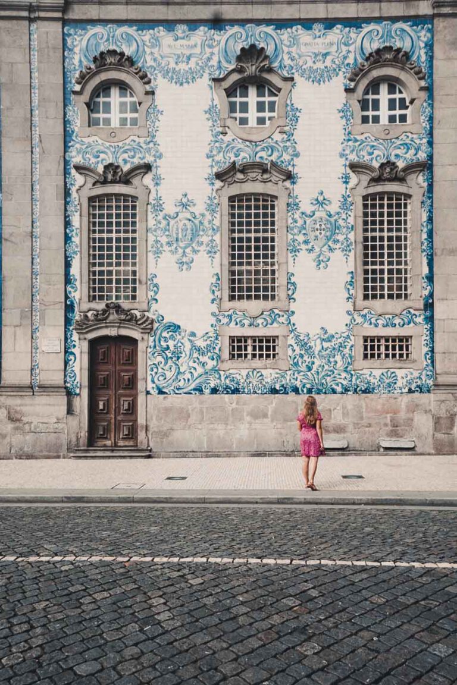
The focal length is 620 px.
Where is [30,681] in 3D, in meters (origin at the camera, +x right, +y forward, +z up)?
(-1.21, 3.80, -2.08)

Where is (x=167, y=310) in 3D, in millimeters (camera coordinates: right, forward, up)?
(-1429, 14516, 746)

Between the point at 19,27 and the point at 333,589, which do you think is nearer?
the point at 333,589

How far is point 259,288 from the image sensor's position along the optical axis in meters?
14.7

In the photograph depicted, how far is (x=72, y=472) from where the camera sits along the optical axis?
12.1 metres

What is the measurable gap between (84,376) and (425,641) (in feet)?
36.8

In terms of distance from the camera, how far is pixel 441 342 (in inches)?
562

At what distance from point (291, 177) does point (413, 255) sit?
11.2 feet

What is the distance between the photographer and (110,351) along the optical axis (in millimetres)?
14602

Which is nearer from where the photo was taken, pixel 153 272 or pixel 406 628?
pixel 406 628

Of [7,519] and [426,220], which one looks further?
[426,220]

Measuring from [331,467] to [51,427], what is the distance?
6.46m

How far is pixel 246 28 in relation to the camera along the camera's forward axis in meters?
14.7

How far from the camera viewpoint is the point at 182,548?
21.8ft

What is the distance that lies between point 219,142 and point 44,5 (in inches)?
204

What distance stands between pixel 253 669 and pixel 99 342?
11.3 m

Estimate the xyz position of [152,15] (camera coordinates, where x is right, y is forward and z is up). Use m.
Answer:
(-1.80, 14.57, 7.69)

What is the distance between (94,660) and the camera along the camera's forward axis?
407 centimetres

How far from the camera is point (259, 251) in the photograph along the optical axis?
14727mm

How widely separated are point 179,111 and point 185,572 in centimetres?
1171

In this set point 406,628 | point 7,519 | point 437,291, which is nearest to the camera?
point 406,628

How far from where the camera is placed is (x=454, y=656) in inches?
161

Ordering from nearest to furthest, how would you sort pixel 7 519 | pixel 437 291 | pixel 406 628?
1. pixel 406 628
2. pixel 7 519
3. pixel 437 291
